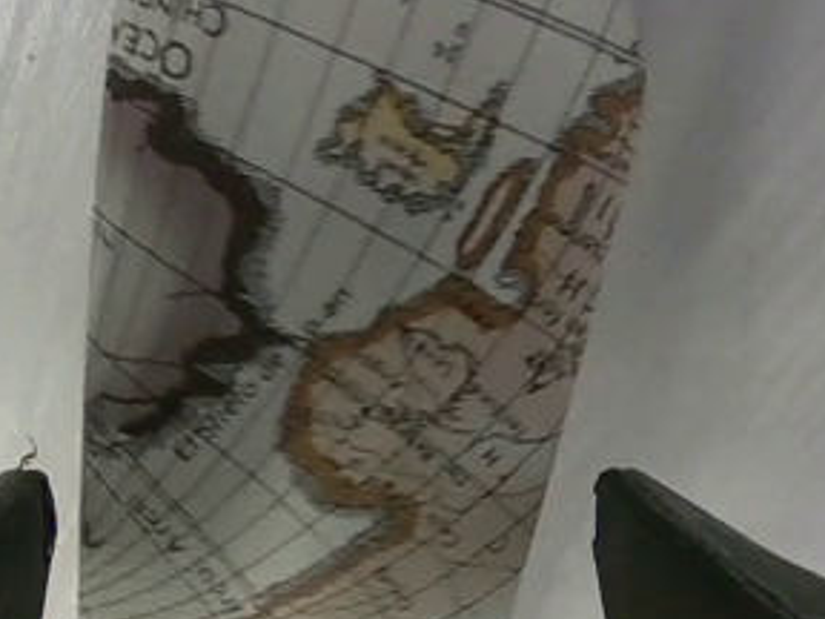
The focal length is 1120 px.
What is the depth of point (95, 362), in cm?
14.5
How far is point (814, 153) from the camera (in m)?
0.149
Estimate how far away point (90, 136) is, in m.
0.153
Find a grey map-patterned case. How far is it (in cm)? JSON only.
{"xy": [376, 61], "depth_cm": 12.2}
